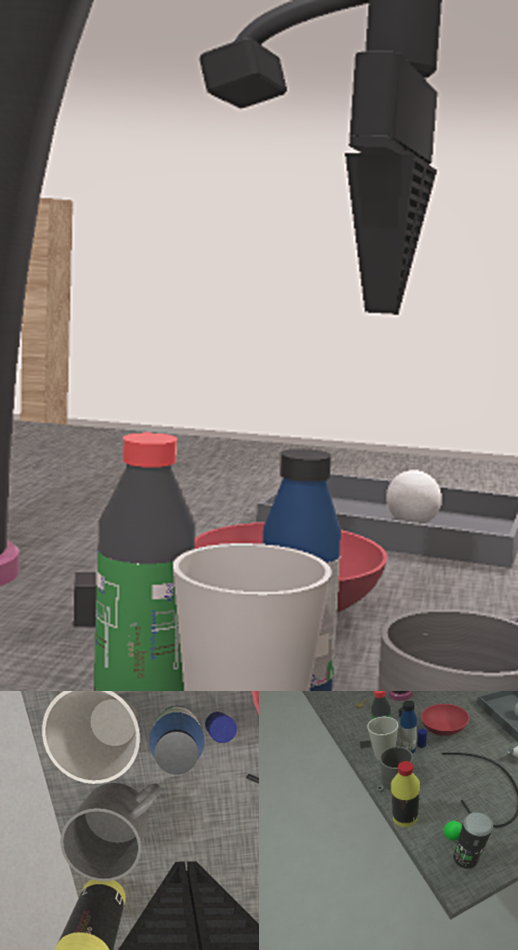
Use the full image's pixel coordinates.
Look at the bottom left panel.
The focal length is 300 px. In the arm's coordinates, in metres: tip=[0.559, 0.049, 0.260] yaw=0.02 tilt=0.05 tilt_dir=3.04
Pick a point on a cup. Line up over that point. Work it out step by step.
Cup: pixel (91, 734)
Spot straight below the gripper: (180, 759)
Offset right in the image ≈ -0.101 m
Offset up in the image ≈ 0.032 m
Image right, in the arm's axes = (cos(yaw), sin(yaw)) = (cos(0.02), sin(0.02)) = (1.000, 0.020)
Image up, in the arm's axes = (-sin(yaw), cos(yaw)) = (-0.020, 1.000)
Move = offset right * image right + offset up * image up = -0.101 * (1.000, 0.020) + 0.032 * (-0.020, 1.000) = (-0.102, 0.030) m
Goal = tip + move = (0.559, 0.049) + (-0.102, 0.030) = (0.457, 0.079) m
Length of the move = sqrt((-0.102)^2 + 0.030^2) = 0.106 m
Lined up already (within 0.02 m)? 0.106 >= 0.02, so no
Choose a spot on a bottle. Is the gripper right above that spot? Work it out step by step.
Bottle: pixel (176, 742)
Spot straight below the gripper: (180, 759)
Offset right in the image ≈ -0.004 m
Offset up in the image ≈ 0.047 m
Image right, in the arm's axes = (cos(yaw), sin(yaw)) = (cos(0.02), sin(0.02)) = (1.000, 0.020)
Image up, in the arm's axes = (-sin(yaw), cos(yaw)) = (-0.020, 1.000)
Move = offset right * image right + offset up * image up = -0.004 * (1.000, 0.020) + 0.047 * (-0.020, 1.000) = (-0.005, 0.047) m
Goal = tip + move = (0.559, 0.049) + (-0.005, 0.047) = (0.554, 0.096) m
Length of the move = sqrt((-0.005)^2 + 0.047^2) = 0.047 m
Lined up (within 0.02 m)? 0.047 >= 0.02, so no
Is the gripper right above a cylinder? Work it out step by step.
Cylinder: pixel (221, 727)
Spot straight below the gripper: (180, 759)
Offset right in the image ≈ 0.039 m
Offset up in the image ≈ 0.043 m
Image right, in the arm's axes = (cos(yaw), sin(yaw)) = (cos(0.02), sin(0.02)) = (1.000, 0.020)
Image up, in the arm's axes = (-sin(yaw), cos(yaw)) = (-0.020, 1.000)
Move = offset right * image right + offset up * image up = 0.039 * (1.000, 0.020) + 0.043 * (-0.020, 1.000) = (0.038, 0.044) m
Goal = tip + move = (0.559, 0.049) + (0.038, 0.044) = (0.597, 0.093) m
Length of the move = sqrt(0.038^2 + 0.044^2) = 0.058 m
Lined up (within 0.02 m)? 0.058 >= 0.02, so no
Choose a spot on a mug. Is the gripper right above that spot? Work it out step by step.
Mug: pixel (107, 834)
Spot straight below the gripper: (180, 759)
Offset right in the image ≈ -0.094 m
Offset up in the image ≈ -0.098 m
Image right, in the arm's axes = (cos(yaw), sin(yaw)) = (cos(0.02), sin(0.02)) = (1.000, 0.020)
Image up, in the arm's axes = (-sin(yaw), cos(yaw)) = (-0.020, 1.000)
Move = offset right * image right + offset up * image up = -0.094 * (1.000, 0.020) + (-0.098) * (-0.020, 1.000) = (-0.092, -0.100) m
Goal = tip + move = (0.559, 0.049) + (-0.092, -0.100) = (0.467, -0.051) m
Length of the move = sqrt((-0.092)^2 + (-0.100)^2) = 0.136 m
Lined up (within 0.02 m)? 0.136 >= 0.02, so no
